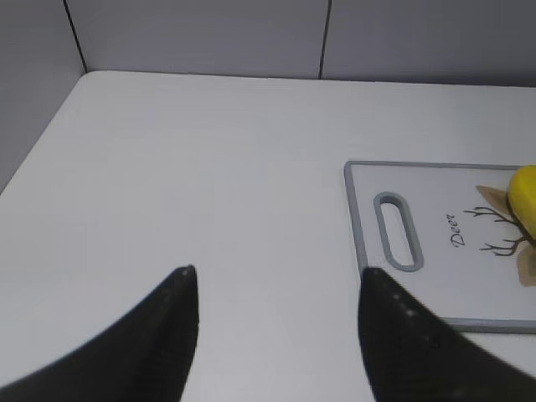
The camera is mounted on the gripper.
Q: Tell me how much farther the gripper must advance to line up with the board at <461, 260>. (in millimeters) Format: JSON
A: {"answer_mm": 281}
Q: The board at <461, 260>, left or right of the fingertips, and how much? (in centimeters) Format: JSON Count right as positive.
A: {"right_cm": 19.6}
